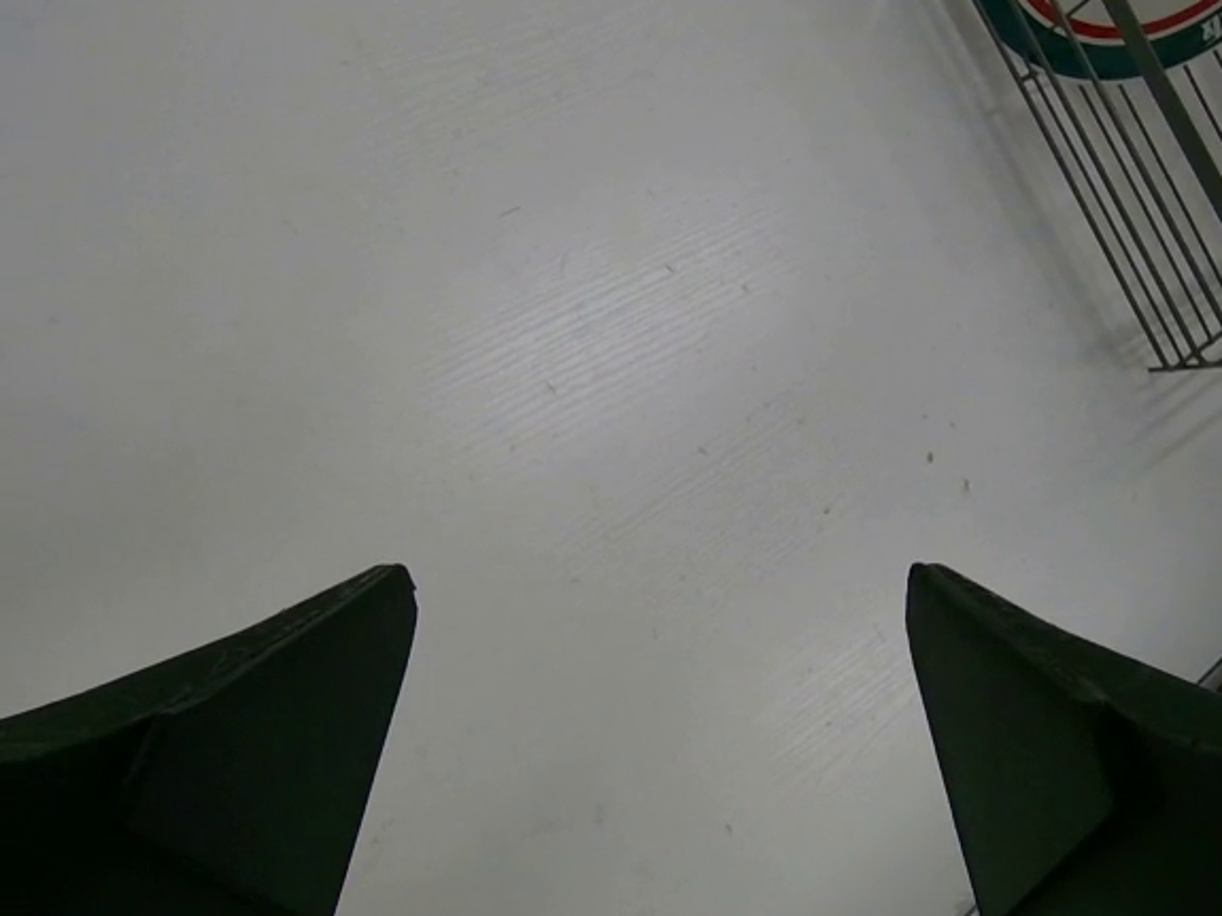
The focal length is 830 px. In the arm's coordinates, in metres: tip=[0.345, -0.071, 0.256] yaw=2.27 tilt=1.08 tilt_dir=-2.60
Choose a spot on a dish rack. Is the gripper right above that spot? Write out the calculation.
Dish rack: pixel (1206, 183)
Spot straight below the gripper: (521, 612)
Offset right in the image ≈ 0.311 m
Offset up in the image ≈ 0.205 m
Image right, in the arm's axes = (cos(yaw), sin(yaw)) = (cos(2.27), sin(2.27)) = (-0.644, 0.765)
Image up, in the arm's axes = (-sin(yaw), cos(yaw)) = (-0.765, -0.644)
Move = offset right * image right + offset up * image up = 0.311 * (-0.644, 0.765) + 0.205 * (-0.765, -0.644) = (-0.357, 0.106) m
Target = tip + move = (0.345, -0.071) + (-0.357, 0.106) = (-0.012, 0.035) m
Length of the move = sqrt((-0.357)^2 + 0.106^2) = 0.372 m
Lined up (within 0.02 m)? 0.372 >= 0.02, so no
